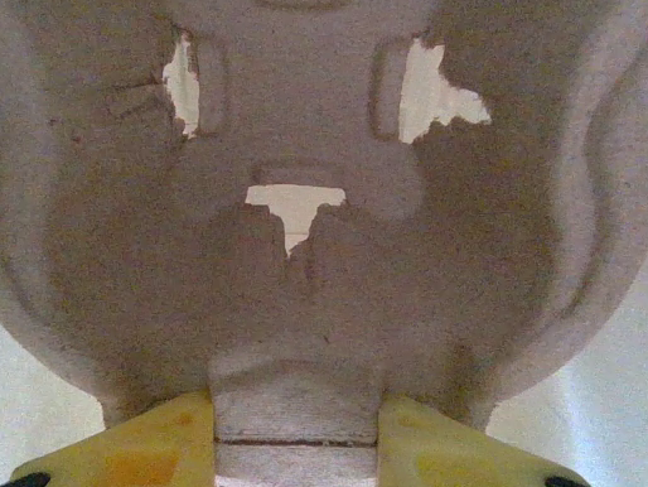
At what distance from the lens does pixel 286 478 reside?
0.279ft

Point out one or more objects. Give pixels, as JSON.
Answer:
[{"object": "brown pulp carrier", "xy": [293, 169]}]

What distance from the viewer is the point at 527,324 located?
86 mm

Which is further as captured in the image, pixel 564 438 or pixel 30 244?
pixel 564 438

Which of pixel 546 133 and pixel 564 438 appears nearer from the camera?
pixel 546 133

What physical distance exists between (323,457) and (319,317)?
0.024 meters

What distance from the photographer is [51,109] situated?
0.070 meters

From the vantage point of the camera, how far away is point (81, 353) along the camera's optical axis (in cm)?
8.0

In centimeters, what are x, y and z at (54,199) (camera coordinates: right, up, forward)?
(-4.2, 0.7, 7.4)

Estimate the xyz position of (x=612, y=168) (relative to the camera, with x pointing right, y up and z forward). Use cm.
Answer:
(4.3, 1.1, 7.7)

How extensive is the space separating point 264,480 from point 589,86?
8.1cm

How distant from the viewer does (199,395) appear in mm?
88

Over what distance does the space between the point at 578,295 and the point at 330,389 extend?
4.4cm

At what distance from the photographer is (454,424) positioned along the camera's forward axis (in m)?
0.080

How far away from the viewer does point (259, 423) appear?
0.084m

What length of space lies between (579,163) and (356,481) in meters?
0.064

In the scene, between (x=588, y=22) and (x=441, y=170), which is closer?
(x=588, y=22)

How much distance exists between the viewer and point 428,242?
9.8cm
